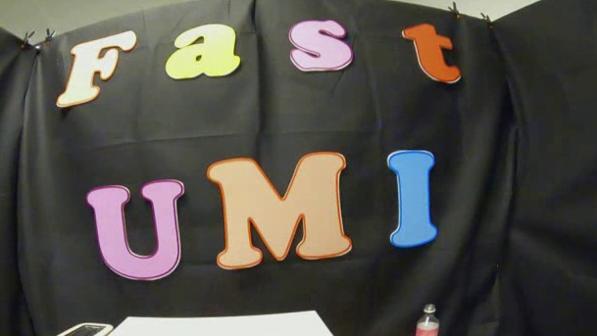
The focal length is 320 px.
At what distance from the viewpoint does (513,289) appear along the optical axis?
0.758m

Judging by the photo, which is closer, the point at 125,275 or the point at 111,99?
the point at 125,275

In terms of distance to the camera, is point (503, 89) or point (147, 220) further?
point (503, 89)

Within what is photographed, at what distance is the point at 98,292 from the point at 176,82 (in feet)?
2.379

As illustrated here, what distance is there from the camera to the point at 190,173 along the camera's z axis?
776 millimetres

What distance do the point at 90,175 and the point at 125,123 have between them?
20.0cm

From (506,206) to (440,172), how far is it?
278 millimetres

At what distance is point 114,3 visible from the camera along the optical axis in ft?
4.591

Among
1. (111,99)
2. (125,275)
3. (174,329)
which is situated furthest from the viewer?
(111,99)

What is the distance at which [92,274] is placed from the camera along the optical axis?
2.274 ft

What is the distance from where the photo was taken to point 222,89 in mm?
829

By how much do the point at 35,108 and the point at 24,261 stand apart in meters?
0.578

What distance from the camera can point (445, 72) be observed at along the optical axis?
917 millimetres

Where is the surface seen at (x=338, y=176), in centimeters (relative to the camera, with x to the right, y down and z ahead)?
(10.2, 2.4, 78.8)

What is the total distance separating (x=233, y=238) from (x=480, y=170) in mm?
745

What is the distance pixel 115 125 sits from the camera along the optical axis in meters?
0.796

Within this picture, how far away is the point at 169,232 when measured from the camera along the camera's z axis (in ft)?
2.434

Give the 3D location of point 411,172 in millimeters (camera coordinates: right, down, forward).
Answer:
(304, 6, 808)

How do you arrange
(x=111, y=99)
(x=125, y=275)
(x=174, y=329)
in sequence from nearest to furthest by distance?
(x=174, y=329)
(x=125, y=275)
(x=111, y=99)

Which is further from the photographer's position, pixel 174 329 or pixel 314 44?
pixel 314 44

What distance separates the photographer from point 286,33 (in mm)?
890

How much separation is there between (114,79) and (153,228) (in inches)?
21.70

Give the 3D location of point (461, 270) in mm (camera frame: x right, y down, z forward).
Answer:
(490, 316, 788)
